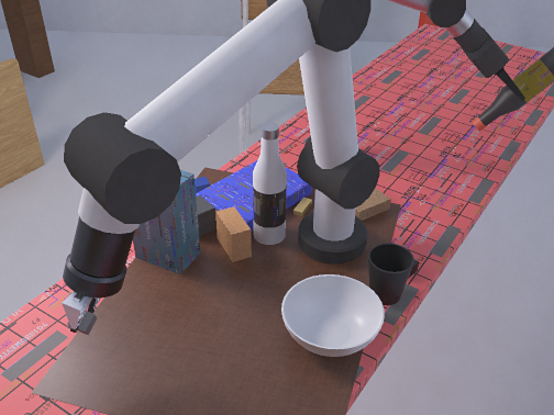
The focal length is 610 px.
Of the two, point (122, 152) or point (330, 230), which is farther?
point (330, 230)

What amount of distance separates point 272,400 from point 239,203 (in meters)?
0.436

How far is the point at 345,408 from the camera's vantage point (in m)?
0.846

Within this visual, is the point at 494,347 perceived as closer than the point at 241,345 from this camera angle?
No

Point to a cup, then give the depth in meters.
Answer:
[392,262], 1.023 meters

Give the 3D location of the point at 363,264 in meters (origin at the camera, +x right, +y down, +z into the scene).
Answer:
(0.155, 0.102, 1.092)

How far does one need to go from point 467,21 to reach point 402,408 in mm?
1221

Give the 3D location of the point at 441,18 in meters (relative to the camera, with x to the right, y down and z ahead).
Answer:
(0.323, -0.373, 1.199)

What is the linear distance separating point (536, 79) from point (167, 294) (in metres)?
0.893

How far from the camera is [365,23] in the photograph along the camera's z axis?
32.82 inches

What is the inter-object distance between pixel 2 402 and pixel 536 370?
1743 mm

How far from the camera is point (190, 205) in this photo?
102.9 centimetres

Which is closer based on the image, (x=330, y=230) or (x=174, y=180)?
(x=174, y=180)

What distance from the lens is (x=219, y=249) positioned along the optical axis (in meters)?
1.120

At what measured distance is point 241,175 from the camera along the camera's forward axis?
126.6 centimetres

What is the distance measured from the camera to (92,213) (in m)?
0.725

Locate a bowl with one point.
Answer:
(332, 314)

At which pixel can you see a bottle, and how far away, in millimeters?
(269, 189), 1058 millimeters

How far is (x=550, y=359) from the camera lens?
6.771 ft

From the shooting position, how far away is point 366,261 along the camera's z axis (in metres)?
1.097
